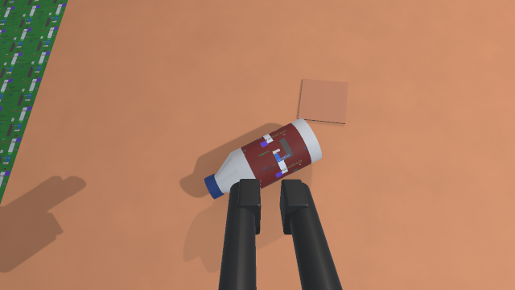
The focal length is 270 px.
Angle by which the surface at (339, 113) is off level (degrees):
0
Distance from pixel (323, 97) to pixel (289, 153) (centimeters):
12.8
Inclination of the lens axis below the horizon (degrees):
70
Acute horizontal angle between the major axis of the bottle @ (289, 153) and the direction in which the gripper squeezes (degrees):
26
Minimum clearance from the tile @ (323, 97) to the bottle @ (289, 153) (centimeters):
2.2
